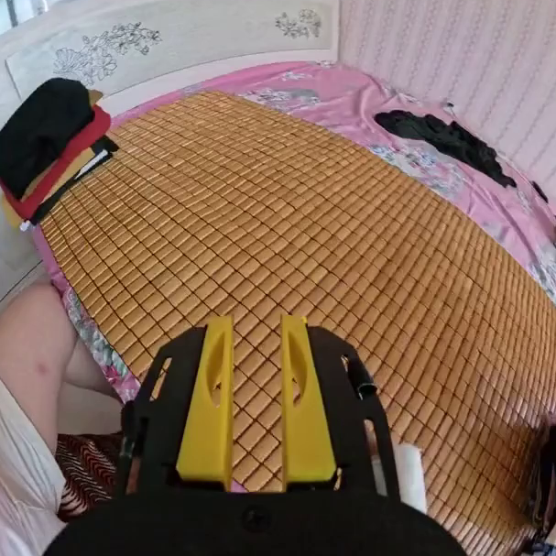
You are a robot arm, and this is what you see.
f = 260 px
> Tell me the distance between the camera and the spot at pixel x=207, y=238.
1) 102.9 centimetres 2) 52.7 centimetres
2
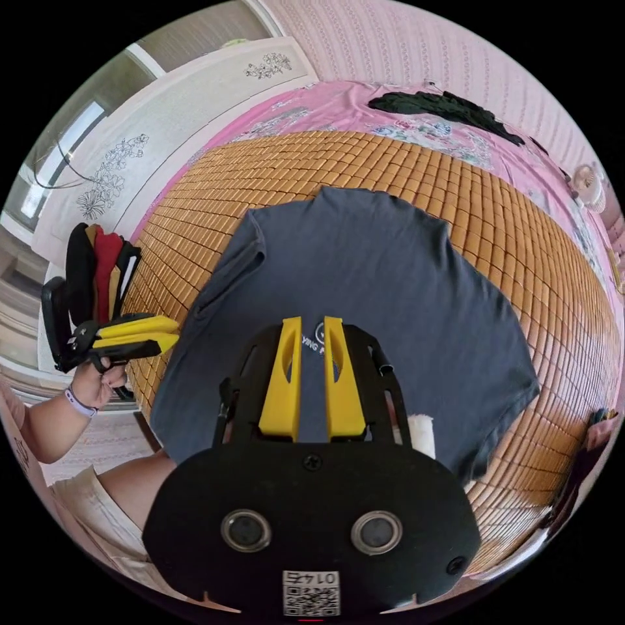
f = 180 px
> Tell me the distance between the camera and the spot at pixel x=240, y=270.
1) 69.6 centimetres 2) 27.8 centimetres 3) 44.0 centimetres
2
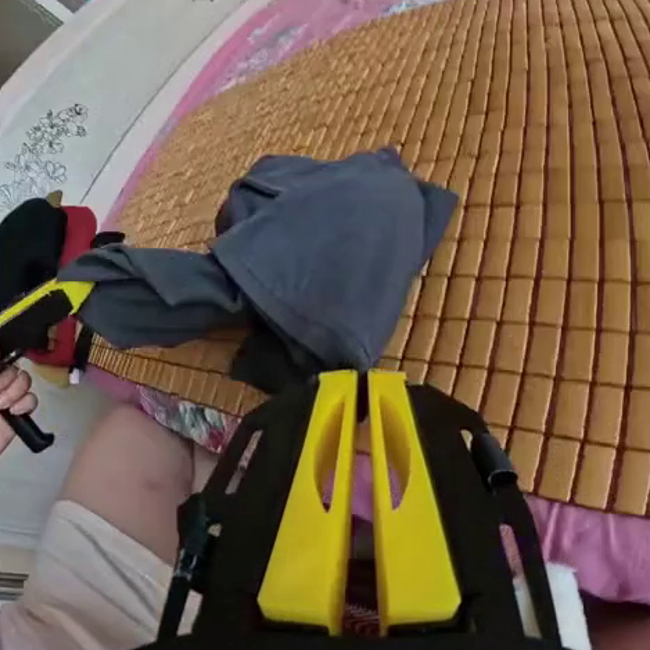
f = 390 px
> Tell me the distance between the camera and the spot at pixel x=175, y=92.
1) 66.8 centimetres 2) 130.8 centimetres 3) 34.1 centimetres 4) 256.0 centimetres
2
